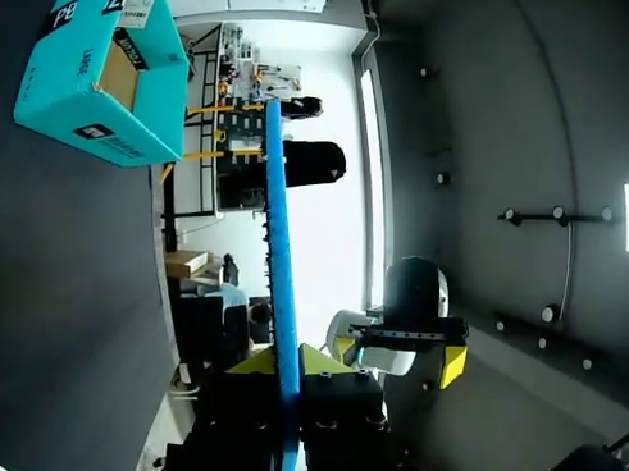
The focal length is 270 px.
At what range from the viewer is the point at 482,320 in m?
2.181

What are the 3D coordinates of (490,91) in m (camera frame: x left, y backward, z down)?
(-1.776, -1.991, -1.427)

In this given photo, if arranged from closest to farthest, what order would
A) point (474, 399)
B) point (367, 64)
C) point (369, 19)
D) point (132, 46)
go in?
point (132, 46) → point (474, 399) → point (369, 19) → point (367, 64)

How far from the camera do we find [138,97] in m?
0.522

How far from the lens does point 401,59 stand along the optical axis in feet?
9.930

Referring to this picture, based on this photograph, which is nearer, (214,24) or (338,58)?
(214,24)

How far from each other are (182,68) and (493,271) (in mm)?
2841

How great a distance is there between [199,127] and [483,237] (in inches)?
134.22

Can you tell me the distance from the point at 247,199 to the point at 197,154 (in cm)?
72.4

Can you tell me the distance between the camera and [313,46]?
10.231ft

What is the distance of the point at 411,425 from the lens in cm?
330.2

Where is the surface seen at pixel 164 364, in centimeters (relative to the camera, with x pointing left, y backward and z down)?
(47.3, -69.9, 41.4)

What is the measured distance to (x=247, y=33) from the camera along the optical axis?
262.8 centimetres

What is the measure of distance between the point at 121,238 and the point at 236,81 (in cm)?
290.8

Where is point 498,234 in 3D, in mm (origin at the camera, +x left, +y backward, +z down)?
(-1799, -2190, -18)

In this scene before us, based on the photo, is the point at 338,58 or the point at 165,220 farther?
the point at 338,58

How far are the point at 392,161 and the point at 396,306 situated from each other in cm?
308.9

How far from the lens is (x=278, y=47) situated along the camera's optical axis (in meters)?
3.064

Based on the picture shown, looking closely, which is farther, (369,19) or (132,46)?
(369,19)

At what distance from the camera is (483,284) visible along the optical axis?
240.5 centimetres

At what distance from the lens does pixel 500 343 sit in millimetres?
1744

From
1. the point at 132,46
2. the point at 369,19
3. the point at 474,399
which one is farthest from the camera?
the point at 369,19

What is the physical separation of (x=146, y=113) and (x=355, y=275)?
3.117 metres
